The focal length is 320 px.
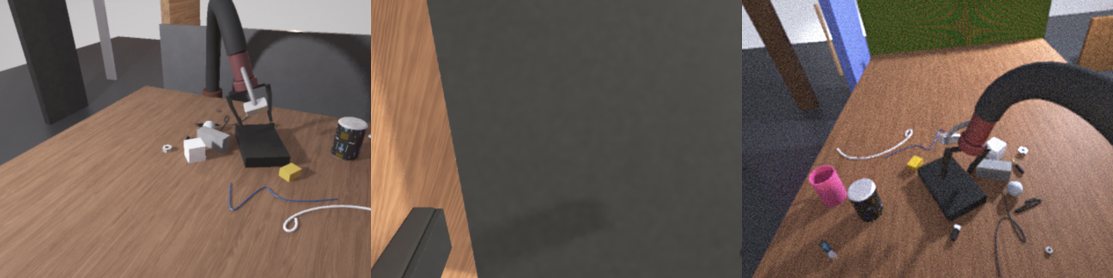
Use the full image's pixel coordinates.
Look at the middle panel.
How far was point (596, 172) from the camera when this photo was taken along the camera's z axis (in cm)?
12.8

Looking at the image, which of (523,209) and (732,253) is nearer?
(732,253)

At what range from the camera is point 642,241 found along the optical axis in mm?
132

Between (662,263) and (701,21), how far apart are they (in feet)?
0.305

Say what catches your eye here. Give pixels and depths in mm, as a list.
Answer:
- box (609,127): 120 mm

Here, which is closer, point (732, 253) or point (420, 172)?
point (732, 253)

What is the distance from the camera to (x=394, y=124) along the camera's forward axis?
0.652 feet

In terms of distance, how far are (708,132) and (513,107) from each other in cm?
7.1

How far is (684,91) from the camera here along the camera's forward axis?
0.107 metres

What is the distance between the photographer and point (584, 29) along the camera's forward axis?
11.0 centimetres

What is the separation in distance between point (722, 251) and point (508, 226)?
8.9 cm

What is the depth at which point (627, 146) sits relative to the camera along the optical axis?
120 millimetres

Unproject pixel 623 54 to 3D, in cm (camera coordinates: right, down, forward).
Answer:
(2.2, -2.8, 10.9)

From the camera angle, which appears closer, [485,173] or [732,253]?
[732,253]

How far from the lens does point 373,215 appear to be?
0.235m

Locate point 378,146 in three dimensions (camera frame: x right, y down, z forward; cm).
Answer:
(-11.5, 0.5, 20.9)

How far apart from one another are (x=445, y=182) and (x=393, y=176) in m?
0.041

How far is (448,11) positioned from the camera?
4.87 inches
